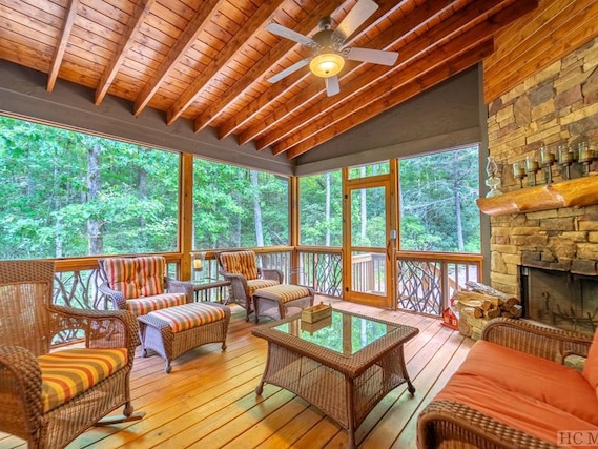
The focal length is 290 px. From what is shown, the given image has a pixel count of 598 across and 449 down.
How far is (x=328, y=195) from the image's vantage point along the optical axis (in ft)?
18.5

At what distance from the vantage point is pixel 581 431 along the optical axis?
3.75 feet

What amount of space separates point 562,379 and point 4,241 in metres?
4.93

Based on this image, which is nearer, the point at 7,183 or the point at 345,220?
the point at 7,183

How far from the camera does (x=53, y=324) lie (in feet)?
6.35

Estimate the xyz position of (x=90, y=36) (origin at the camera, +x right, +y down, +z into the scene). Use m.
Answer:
(-2.01, -1.82, 2.69)

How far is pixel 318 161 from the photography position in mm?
5645

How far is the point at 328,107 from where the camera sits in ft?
14.1

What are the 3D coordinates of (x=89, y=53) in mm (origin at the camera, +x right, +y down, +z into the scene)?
(-2165, -1771, 2882)

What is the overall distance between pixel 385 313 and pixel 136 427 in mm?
3480

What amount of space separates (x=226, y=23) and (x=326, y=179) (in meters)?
3.32

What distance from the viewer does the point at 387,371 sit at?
2.04 m

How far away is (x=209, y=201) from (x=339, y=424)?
3.96 meters

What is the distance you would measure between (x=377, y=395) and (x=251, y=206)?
4.21 metres

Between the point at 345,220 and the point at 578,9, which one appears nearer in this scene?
the point at 578,9

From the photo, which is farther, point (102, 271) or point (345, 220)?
point (345, 220)

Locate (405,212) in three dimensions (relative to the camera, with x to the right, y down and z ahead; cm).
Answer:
(168, -18, 461)

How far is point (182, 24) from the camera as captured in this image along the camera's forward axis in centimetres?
272

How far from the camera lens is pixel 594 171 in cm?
242

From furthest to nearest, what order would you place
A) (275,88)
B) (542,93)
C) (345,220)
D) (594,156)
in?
(345,220), (275,88), (542,93), (594,156)

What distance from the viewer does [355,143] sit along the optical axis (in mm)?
5149

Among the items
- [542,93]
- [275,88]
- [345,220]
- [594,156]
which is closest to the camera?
[594,156]

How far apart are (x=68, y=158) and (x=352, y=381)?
13.4 ft
